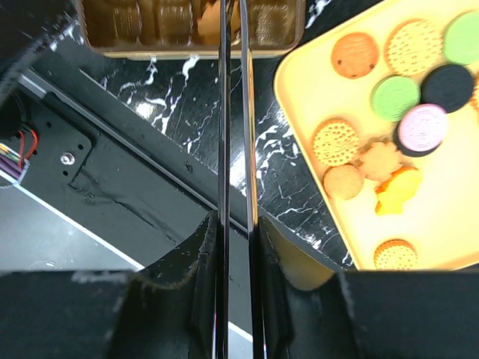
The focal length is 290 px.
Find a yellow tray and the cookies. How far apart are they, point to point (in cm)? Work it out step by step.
Yellow tray: at (449, 224), depth ≈ 33.4 cm
Cookies: at (397, 97), depth ≈ 28.3 cm
Gap across the image ≈ 15.8 cm
Depth gap = 33.4 − 28.3 = 5.1 cm
Straight-line distance = √(gap across the image² + depth gap²) = √(15.8² + 5.1²) = 16.6 cm
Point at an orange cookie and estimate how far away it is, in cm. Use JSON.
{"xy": [213, 18], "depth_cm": 24.0}
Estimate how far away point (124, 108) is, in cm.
32.8
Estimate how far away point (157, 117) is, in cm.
31.5
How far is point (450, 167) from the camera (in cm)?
31.1
